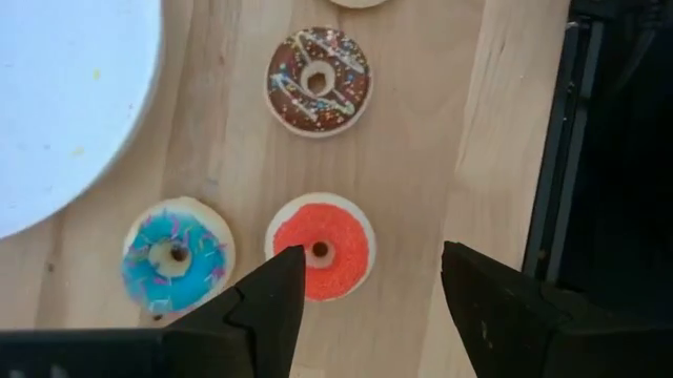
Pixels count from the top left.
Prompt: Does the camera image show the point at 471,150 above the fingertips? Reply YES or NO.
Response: YES.

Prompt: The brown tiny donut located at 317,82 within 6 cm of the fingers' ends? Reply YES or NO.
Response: NO.

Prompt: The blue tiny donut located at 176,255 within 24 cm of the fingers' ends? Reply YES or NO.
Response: YES.

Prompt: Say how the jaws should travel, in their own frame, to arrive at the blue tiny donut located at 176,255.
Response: Left 8.6 cm, then down 2.6 cm, then forward 4.1 cm.

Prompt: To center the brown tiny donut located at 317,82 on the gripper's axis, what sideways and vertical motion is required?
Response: Left 2.1 cm, then up 5.0 cm.

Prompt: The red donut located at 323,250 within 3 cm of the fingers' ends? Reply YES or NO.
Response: NO.

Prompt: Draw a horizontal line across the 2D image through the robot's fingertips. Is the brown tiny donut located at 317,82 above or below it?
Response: Above.

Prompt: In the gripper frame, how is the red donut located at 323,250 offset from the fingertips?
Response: Left 1.7 cm, then down 2.2 cm, then forward 3.9 cm.

